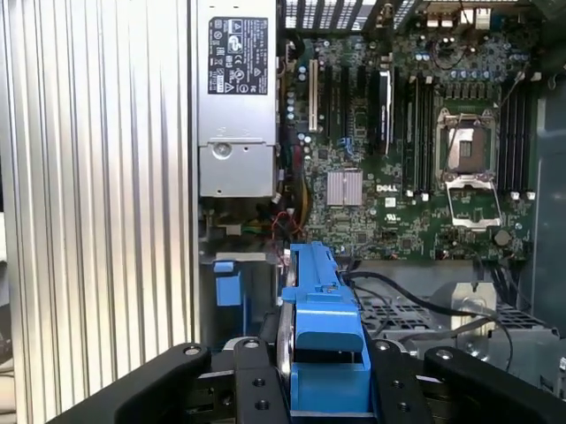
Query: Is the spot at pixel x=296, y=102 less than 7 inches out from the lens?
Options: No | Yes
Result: No
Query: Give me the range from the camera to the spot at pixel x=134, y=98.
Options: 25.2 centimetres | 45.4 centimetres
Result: 45.4 centimetres
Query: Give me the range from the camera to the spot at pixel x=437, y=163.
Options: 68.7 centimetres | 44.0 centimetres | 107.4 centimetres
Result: 44.0 centimetres
